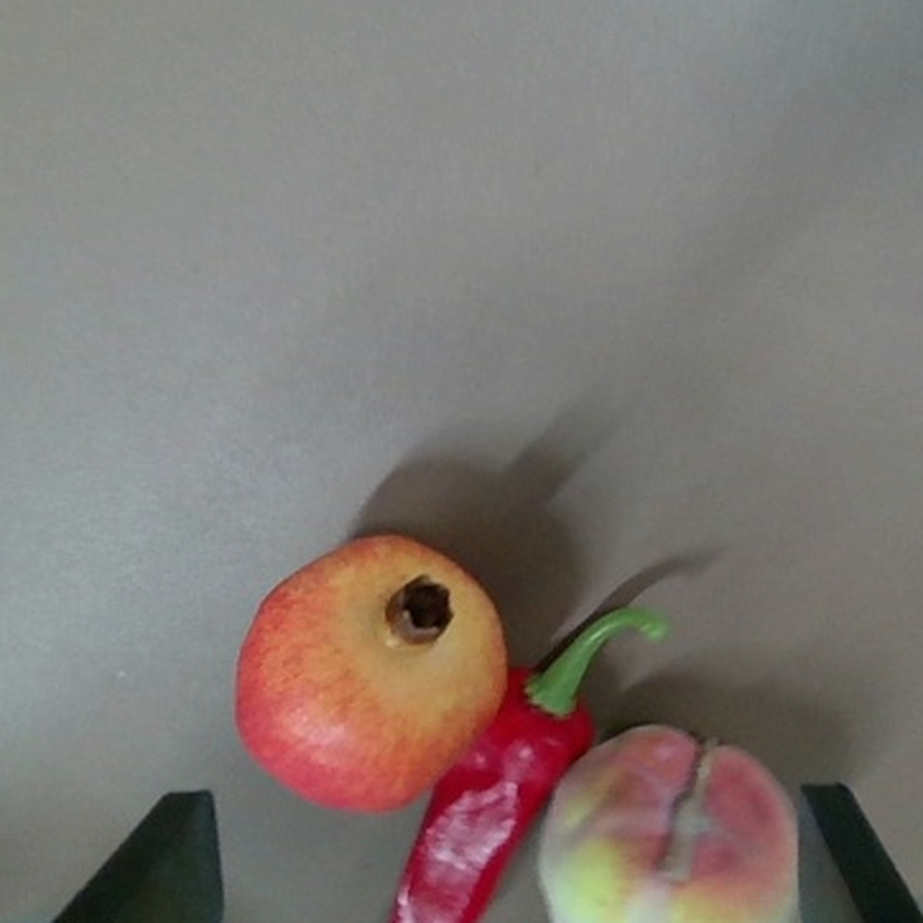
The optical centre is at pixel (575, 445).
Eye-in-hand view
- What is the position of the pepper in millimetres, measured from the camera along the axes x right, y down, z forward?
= (-28, 115, 314)
